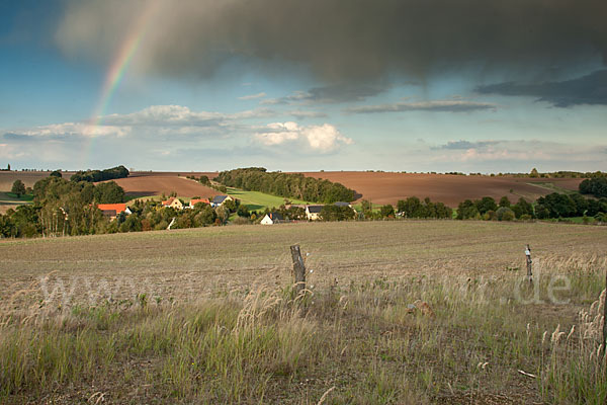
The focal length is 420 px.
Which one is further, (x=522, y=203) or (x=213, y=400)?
(x=522, y=203)

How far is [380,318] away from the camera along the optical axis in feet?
28.0

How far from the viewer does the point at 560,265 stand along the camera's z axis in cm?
1498

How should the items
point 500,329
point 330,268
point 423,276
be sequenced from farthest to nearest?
point 330,268, point 423,276, point 500,329

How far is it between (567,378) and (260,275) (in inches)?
630

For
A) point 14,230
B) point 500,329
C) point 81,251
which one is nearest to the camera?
point 500,329

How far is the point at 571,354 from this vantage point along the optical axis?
673 centimetres

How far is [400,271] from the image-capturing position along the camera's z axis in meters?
20.6

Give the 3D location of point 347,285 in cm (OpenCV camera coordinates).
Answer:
(143, 268, 1381)

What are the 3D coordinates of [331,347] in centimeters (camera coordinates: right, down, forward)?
(44, 227, 664)

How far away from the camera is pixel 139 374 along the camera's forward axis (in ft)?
18.3

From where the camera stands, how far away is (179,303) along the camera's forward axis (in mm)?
8867

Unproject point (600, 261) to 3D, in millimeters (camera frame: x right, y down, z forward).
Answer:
(12953, 2582, 18516)

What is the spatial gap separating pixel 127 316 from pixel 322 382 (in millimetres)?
4569

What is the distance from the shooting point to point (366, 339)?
23.6ft

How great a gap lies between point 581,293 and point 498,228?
175 feet

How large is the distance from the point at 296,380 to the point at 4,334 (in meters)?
4.25

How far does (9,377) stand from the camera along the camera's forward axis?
5.20 meters

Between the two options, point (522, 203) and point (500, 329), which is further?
point (522, 203)

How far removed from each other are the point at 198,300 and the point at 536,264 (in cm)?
1140

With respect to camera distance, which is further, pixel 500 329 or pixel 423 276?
pixel 423 276

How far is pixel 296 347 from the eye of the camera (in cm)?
618

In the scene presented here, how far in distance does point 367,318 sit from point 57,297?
35.0ft
